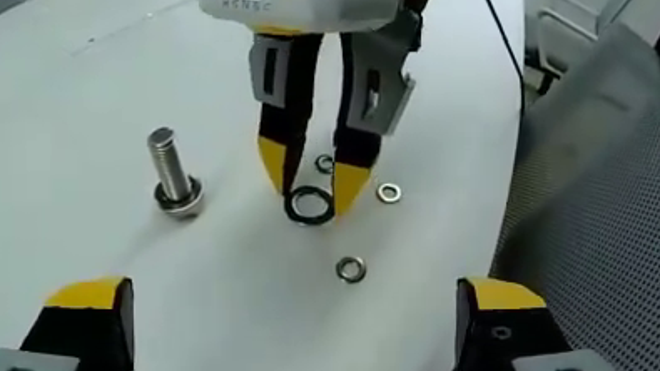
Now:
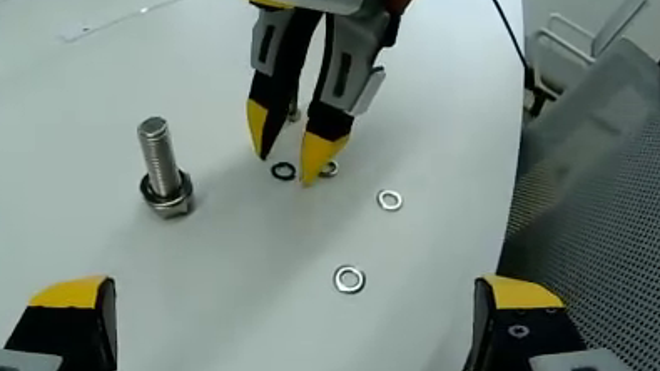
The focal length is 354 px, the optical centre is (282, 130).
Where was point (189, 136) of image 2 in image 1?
[197, 141]
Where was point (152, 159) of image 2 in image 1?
[163, 168]
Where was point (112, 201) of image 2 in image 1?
[126, 209]
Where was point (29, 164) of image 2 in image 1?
[46, 177]
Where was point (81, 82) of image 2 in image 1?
[90, 93]
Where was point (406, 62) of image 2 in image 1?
hidden
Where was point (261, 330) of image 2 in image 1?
[270, 321]
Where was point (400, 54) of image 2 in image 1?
hidden
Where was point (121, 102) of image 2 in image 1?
[130, 111]
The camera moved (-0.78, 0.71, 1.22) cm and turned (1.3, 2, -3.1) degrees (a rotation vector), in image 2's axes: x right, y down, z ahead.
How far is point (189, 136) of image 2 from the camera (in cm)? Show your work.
Match in image 1: (197, 141)
Lens distortion: small
Corrected for the turn = (197, 141) rotated by (-1.3, -2, 3.1) degrees = (183, 144)
Shift in y = 144 − 136 = 8 px, too small to triangulate
Depth by eye ≈ 29.5 cm
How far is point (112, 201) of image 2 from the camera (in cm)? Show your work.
Match in image 1: (126, 209)
Lens distortion: too large to triangulate
Depth by eye ≈ 23.2 cm
